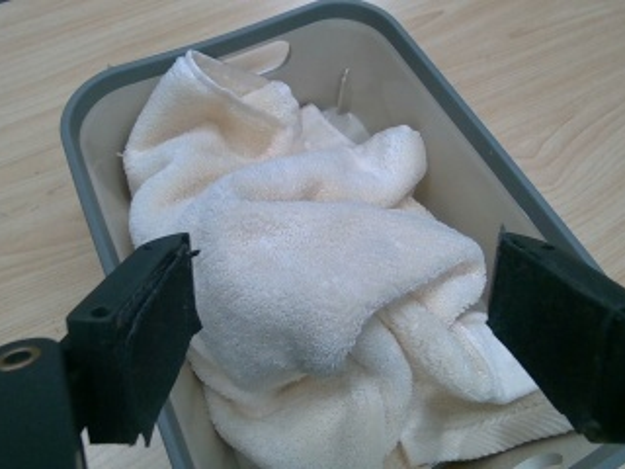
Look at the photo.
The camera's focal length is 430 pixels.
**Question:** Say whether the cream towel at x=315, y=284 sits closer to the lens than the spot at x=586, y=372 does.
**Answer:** Nope

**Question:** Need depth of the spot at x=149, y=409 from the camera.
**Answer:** 3 inches

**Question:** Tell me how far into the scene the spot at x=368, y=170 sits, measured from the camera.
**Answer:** 10 inches

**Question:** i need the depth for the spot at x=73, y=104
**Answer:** 8 inches

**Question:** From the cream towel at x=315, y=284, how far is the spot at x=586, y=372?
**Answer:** 3 inches

